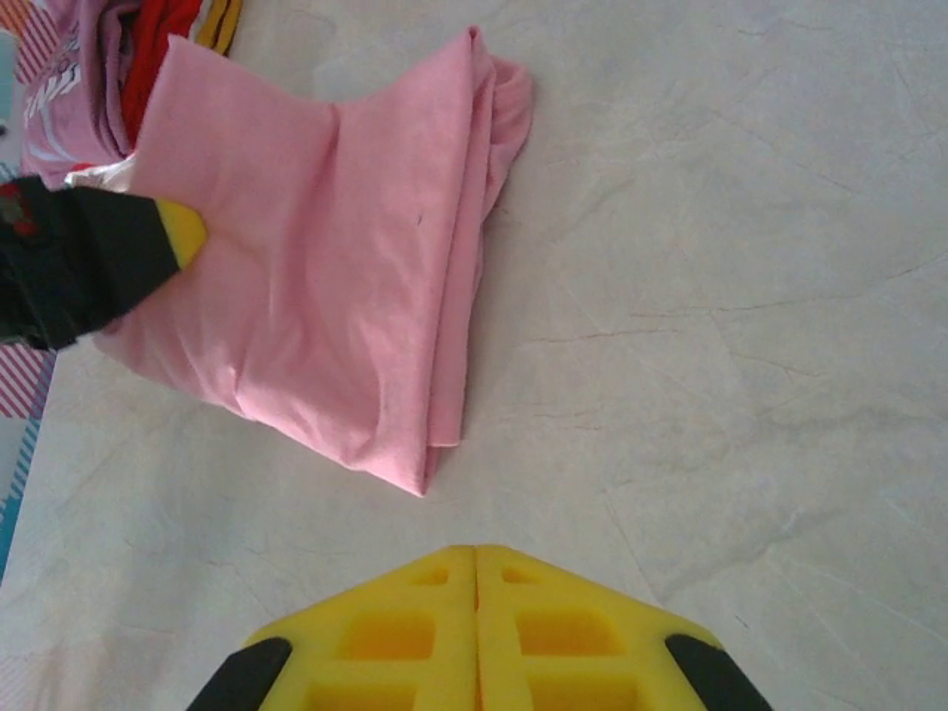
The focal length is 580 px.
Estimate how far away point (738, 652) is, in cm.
18.0
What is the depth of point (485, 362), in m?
0.259
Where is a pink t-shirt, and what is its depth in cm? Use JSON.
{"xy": [328, 296], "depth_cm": 29.0}
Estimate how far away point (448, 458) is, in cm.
26.1
